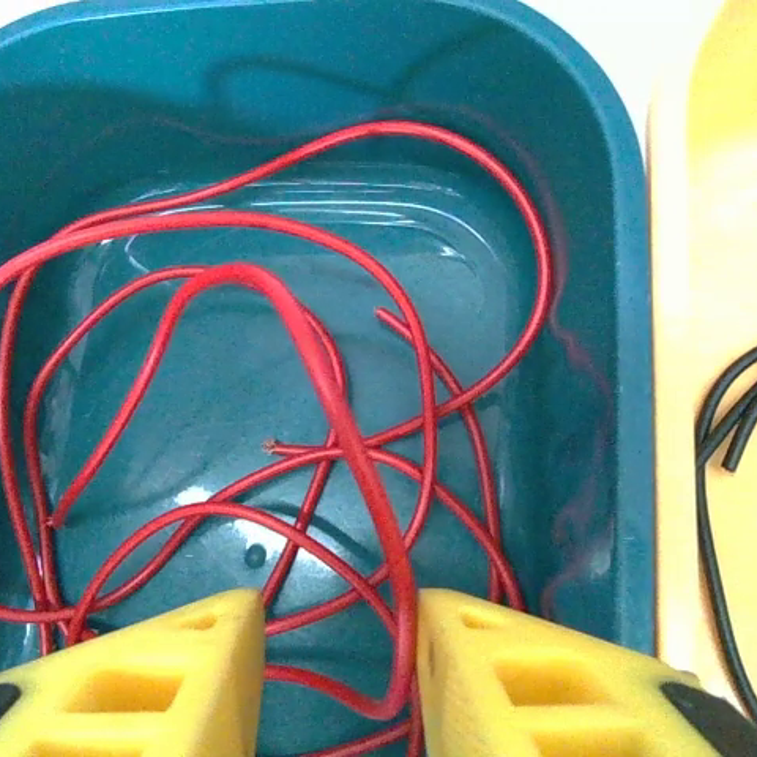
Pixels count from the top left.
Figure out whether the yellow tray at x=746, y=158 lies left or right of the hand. right
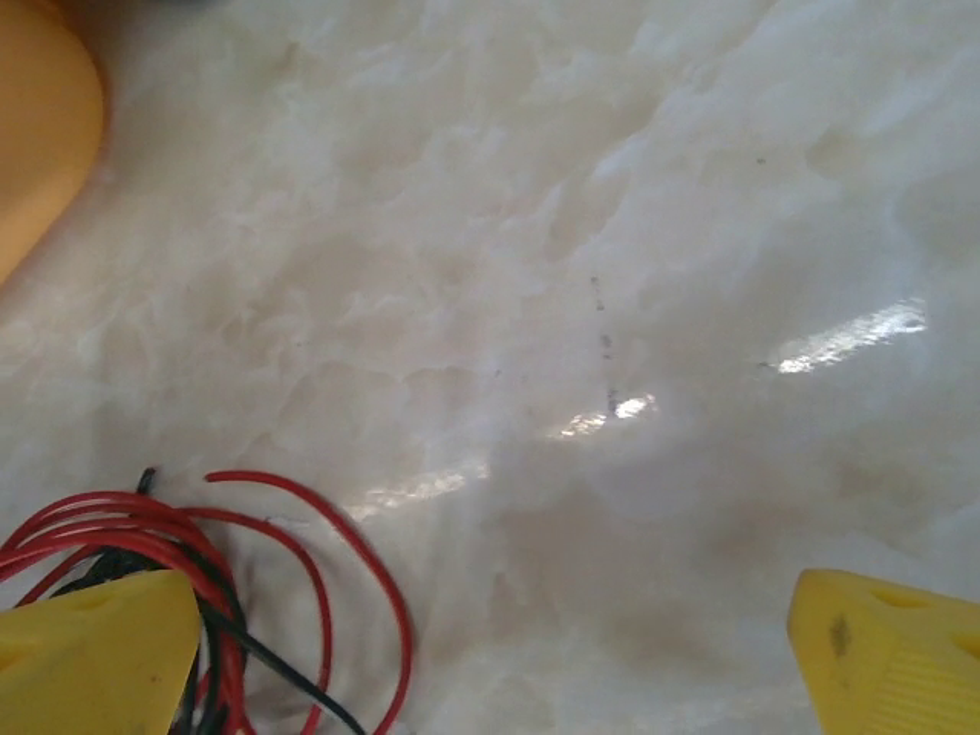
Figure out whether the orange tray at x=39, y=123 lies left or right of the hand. left
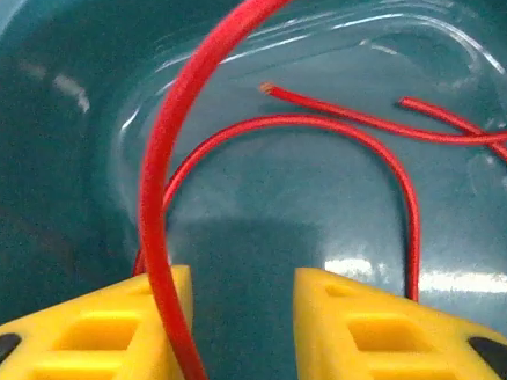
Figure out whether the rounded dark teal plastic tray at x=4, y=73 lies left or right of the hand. left
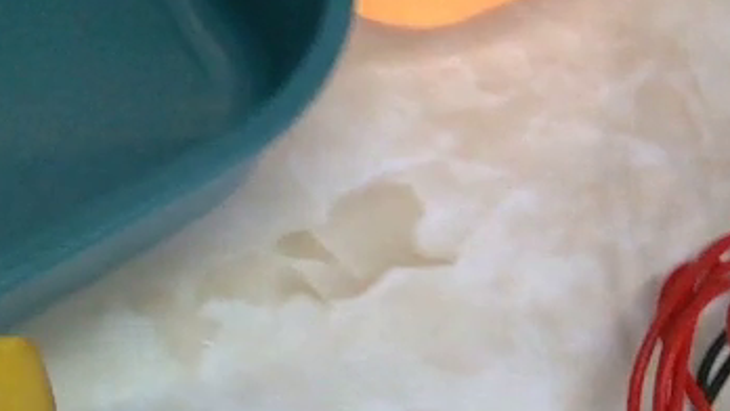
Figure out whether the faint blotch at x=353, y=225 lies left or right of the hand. left
